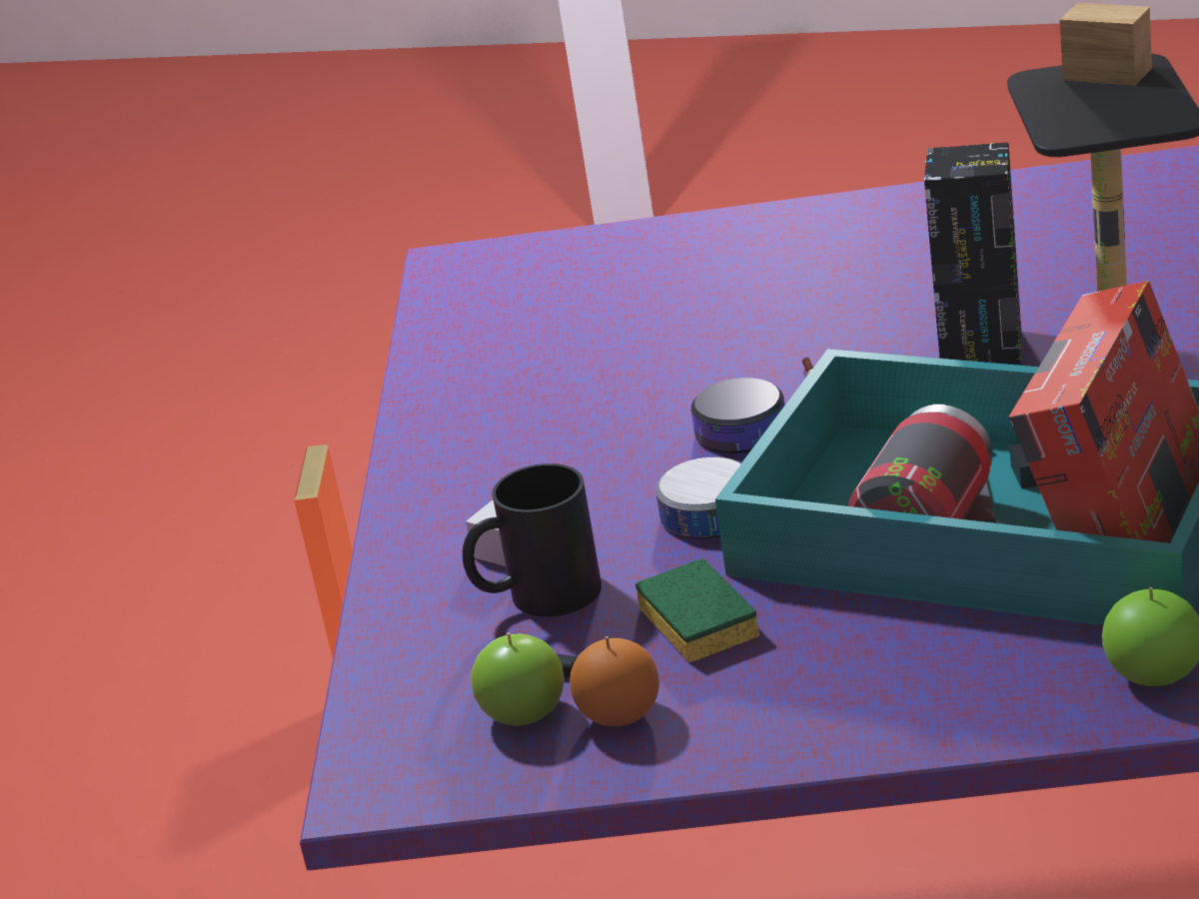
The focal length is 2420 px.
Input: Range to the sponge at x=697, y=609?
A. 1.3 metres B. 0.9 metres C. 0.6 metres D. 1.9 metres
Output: D
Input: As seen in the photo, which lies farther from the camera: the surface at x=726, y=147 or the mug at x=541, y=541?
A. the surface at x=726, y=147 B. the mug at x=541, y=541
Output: A
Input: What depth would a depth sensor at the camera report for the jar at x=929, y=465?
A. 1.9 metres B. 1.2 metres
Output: A
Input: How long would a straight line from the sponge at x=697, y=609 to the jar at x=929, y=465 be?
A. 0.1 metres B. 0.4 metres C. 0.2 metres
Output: C
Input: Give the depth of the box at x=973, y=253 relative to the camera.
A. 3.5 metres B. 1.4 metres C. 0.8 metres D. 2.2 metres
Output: D
